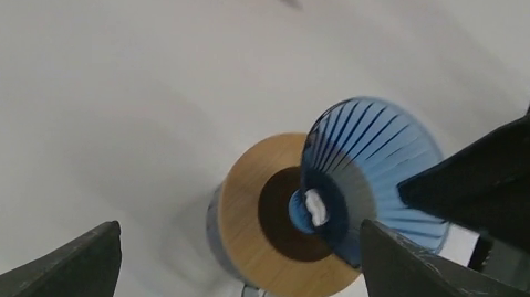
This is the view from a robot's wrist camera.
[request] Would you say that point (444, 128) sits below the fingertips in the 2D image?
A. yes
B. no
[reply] B. no
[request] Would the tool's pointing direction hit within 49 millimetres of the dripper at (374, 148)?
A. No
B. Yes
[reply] A. No
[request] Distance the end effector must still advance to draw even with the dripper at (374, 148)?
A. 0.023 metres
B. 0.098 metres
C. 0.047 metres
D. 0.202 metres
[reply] B. 0.098 metres
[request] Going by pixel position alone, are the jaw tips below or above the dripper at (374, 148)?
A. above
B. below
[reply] B. below
